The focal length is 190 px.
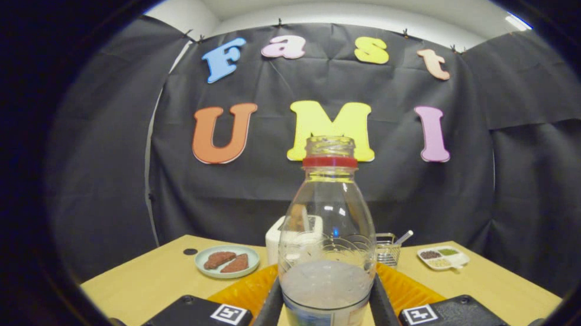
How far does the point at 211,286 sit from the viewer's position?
354 millimetres

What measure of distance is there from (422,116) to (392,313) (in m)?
0.91

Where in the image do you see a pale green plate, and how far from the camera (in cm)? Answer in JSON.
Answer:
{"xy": [200, 260], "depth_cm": 46.0}

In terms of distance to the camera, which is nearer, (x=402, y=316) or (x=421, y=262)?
(x=402, y=316)

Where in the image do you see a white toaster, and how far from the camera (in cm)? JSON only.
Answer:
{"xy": [273, 235], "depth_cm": 38.0}

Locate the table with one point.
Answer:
(138, 289)

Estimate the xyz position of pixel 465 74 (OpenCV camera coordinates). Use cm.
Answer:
(100.5, -72.0, 69.7)

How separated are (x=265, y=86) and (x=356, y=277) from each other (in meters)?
0.93

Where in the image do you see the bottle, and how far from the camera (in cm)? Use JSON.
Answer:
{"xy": [326, 218], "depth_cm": 8.9}

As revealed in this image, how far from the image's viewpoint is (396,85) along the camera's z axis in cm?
76.5

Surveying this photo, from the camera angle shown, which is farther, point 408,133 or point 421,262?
point 408,133

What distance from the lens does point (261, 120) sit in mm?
818

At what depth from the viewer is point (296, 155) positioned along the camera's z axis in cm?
76.1

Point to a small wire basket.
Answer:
(386, 252)

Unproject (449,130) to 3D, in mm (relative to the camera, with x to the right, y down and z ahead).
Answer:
(720, -211, 675)

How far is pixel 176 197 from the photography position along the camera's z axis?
0.82m

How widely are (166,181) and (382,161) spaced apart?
100.8 cm

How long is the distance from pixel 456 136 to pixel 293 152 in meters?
0.77

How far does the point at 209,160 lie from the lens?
0.82 metres

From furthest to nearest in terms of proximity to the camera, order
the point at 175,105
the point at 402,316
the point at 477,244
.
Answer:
the point at 175,105 > the point at 477,244 > the point at 402,316

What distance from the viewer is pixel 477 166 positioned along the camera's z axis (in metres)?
0.62

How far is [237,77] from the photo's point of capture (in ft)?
2.93

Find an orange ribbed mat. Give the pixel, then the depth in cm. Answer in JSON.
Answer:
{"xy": [238, 292], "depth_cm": 8.5}
